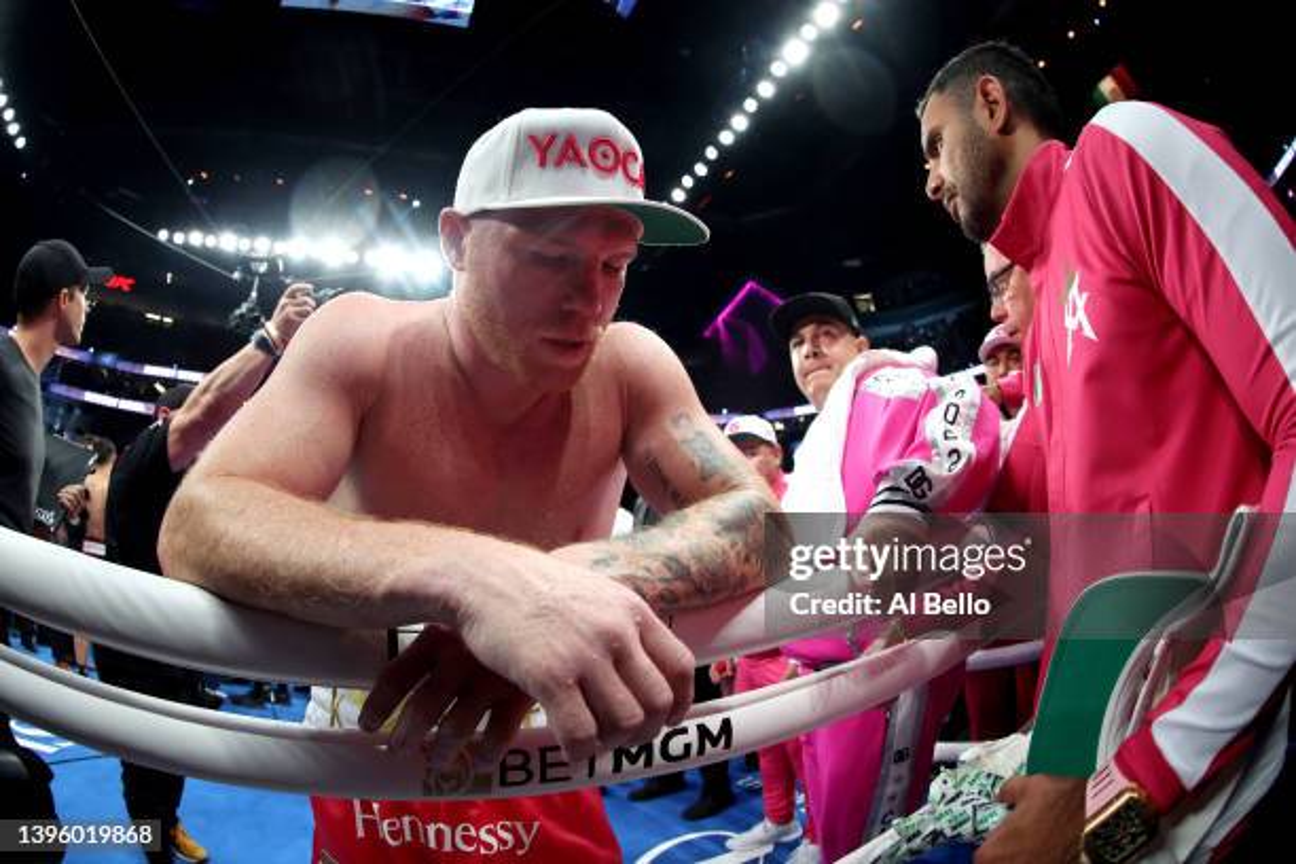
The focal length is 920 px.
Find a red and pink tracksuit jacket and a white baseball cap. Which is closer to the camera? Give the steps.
Red and pink tracksuit jacket: at (1163, 388), depth ≈ 84.1 cm
White baseball cap: at (568, 172), depth ≈ 96.9 cm
Comparison: 84.1 < 96.9
Closer to the camera: red and pink tracksuit jacket
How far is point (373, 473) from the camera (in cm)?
102.8
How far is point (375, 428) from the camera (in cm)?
102.4
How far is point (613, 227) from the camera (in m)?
0.996
